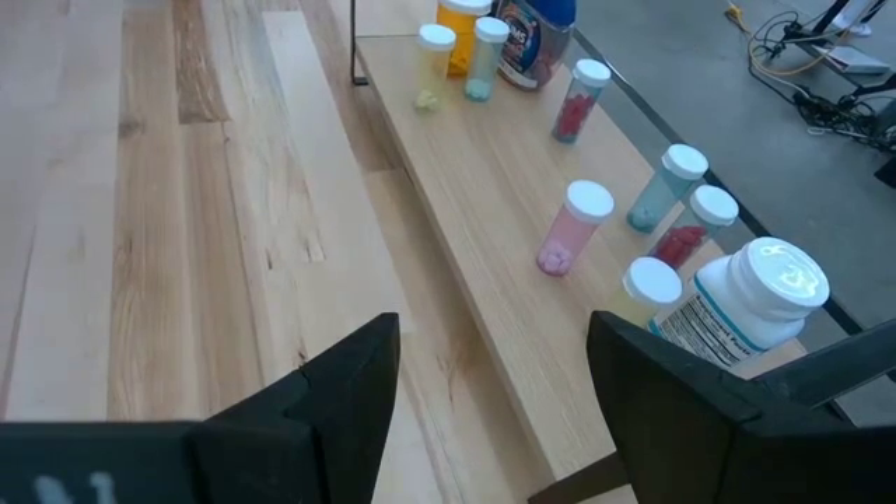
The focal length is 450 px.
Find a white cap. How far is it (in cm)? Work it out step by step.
Pixel: (590, 203)
Endpoints: (566, 202), (613, 202)
Size in the image = 613 - 566 = 47 px
Real size: about 2.7 cm
Distance = focal length * real size / size in the image = 450 * 2.7 / 47 = 25.9 cm
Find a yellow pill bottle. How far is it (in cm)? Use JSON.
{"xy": [458, 21], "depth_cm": 35.9}
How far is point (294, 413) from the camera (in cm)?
6.0
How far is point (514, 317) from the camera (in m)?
0.266
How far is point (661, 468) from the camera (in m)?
0.075
